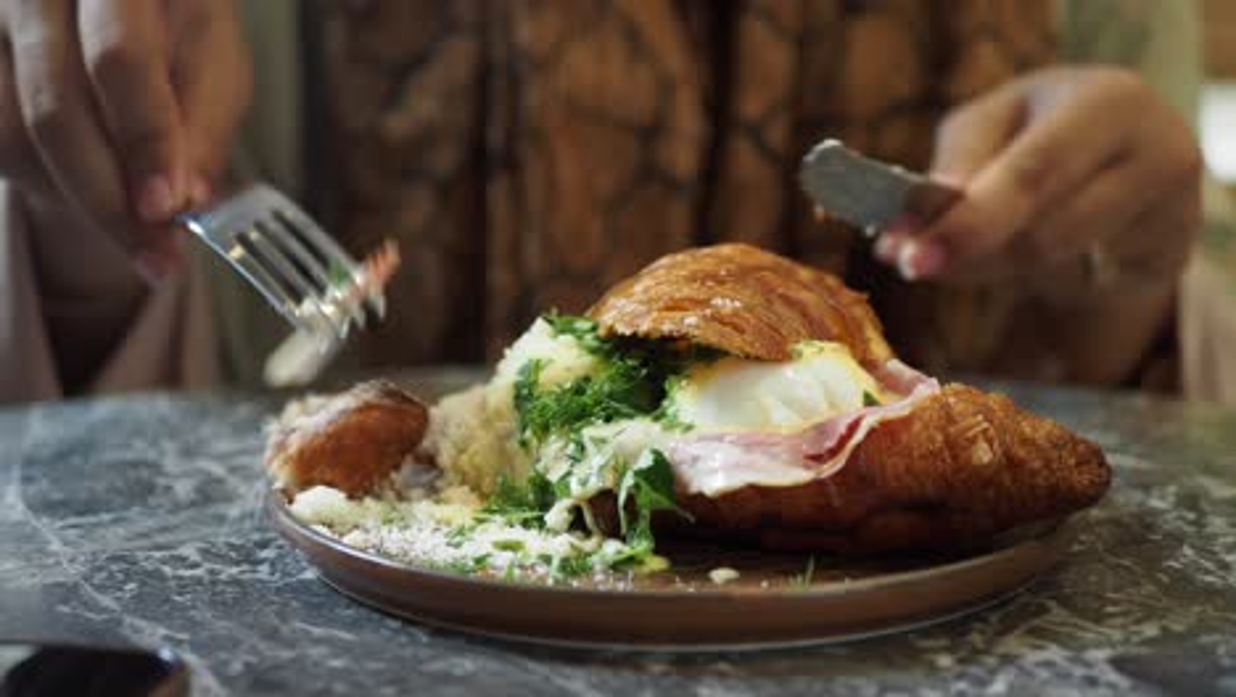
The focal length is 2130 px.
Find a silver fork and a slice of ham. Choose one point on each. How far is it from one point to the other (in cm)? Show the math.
Silver fork: at (294, 275), depth ≈ 58.2 cm
Slice of ham: at (790, 450), depth ≈ 46.6 cm
Offset across the image ≈ 13.3 cm
Depth offset = 58.2 - 46.6 = 11.6 cm
Total distance = √(offset across the image² + depth offset²) = √(13.3² + 11.6²) = 17.6 cm
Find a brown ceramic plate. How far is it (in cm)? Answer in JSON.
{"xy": [687, 595], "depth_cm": 42.8}
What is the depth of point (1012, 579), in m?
0.459
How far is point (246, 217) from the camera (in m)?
0.594
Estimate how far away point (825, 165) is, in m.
0.606
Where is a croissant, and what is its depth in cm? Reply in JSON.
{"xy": [743, 418], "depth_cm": 48.0}
